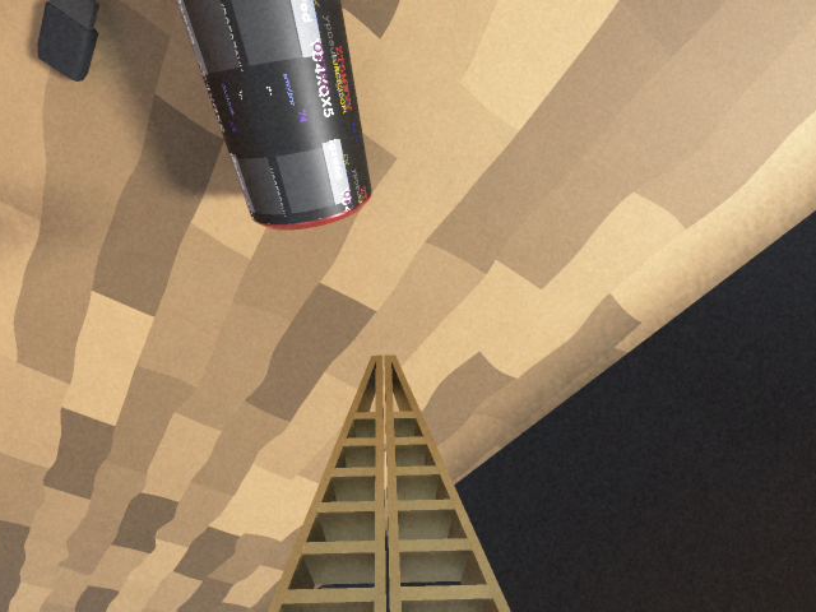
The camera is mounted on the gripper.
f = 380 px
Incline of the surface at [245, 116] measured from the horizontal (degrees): 19 degrees
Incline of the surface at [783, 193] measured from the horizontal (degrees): 0 degrees
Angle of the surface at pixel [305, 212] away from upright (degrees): 83 degrees
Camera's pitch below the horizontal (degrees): 57 degrees
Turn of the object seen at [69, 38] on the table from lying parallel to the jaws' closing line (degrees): 53 degrees
